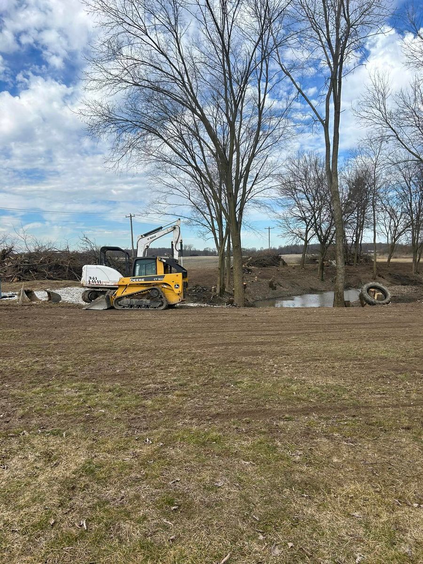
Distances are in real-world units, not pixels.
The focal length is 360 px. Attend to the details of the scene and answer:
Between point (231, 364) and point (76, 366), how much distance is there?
2.58m

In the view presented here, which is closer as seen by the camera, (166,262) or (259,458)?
(259,458)

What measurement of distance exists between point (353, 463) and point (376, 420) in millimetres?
968

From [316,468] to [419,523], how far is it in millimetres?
793

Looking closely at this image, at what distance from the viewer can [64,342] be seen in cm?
780

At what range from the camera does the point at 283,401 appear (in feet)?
14.3

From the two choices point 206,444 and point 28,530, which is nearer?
point 28,530

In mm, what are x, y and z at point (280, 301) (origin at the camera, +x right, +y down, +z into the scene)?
(4694, 1298, 24531)

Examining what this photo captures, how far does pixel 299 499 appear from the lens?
2.61 m

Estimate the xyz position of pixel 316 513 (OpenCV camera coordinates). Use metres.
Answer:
(0.72, 1.58, 2.46)

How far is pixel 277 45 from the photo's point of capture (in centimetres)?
1404

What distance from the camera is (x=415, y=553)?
2.15 meters

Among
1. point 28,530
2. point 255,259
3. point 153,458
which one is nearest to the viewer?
point 28,530

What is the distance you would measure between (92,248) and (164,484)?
26227 mm

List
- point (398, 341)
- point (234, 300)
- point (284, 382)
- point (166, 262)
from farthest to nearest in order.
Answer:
point (234, 300), point (166, 262), point (398, 341), point (284, 382)

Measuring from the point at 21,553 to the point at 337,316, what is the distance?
33.4 ft

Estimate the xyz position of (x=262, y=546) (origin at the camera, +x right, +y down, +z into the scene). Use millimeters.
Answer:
(314, 1613, 2195)

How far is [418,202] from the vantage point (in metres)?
35.7

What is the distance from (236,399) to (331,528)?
216 cm

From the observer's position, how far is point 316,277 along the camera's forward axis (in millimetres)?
34469

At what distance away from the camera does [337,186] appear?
14.8 meters

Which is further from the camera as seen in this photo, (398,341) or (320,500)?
(398,341)

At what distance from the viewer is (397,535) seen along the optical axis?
7.52 ft
